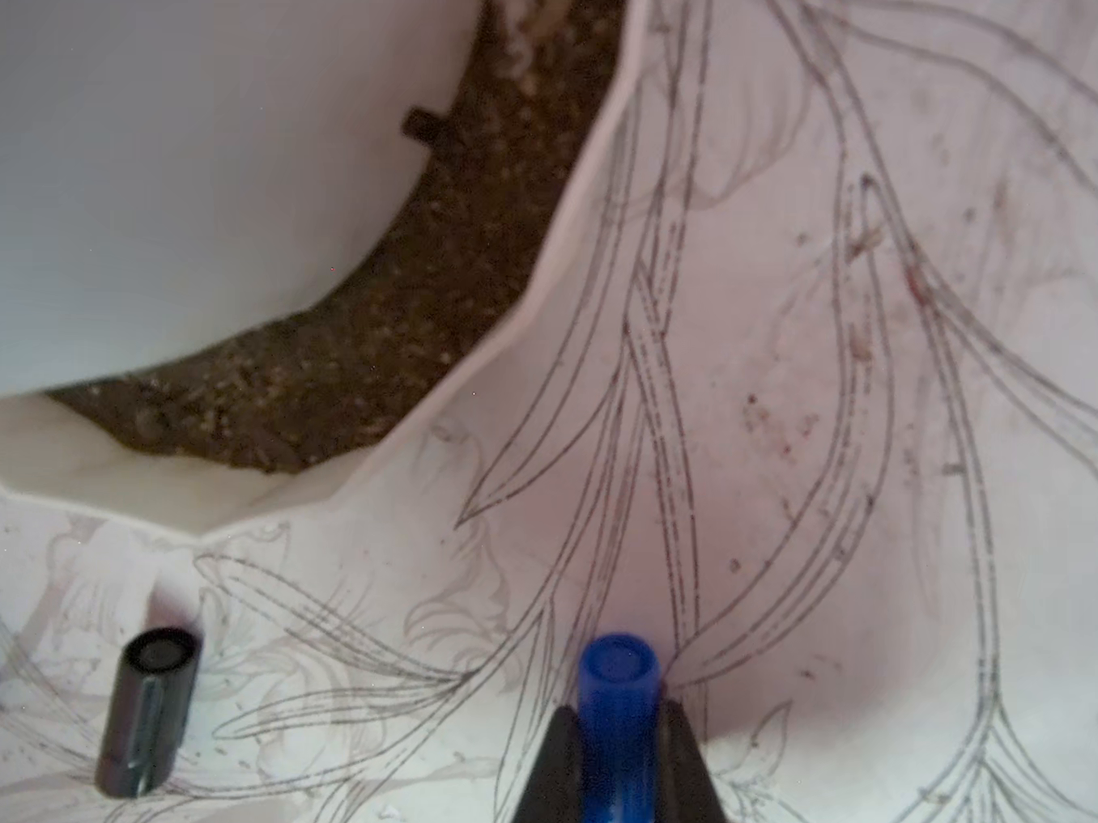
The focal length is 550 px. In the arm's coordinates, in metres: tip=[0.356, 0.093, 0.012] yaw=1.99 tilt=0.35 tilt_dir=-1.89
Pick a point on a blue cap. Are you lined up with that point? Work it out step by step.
Blue cap: pixel (614, 759)
Where the gripper would land: (607, 736)
Offset right in the picture ~ 0.003 m
Offset up in the picture ~ 0.002 m
Picture right, in the arm's axes = (cos(yaw), sin(yaw)) = (cos(1.99), sin(1.99)) = (-0.407, 0.913)
Picture up, in the arm's axes = (-sin(yaw), cos(yaw)) = (-0.913, -0.407)
Move = offset right * picture right + offset up * picture up = 0.003 * (-0.407, 0.913) + 0.002 * (-0.913, -0.407) = (-0.003, 0.002) m
New position = tip + move = (0.356, 0.093) + (-0.003, 0.002) = (0.353, 0.095) m
Length of the move = sqrt((-0.003)**2 + 0.002**2) = 0.004 m
Lined up (within 0.02 m)? 0.004 < 0.02, so yes
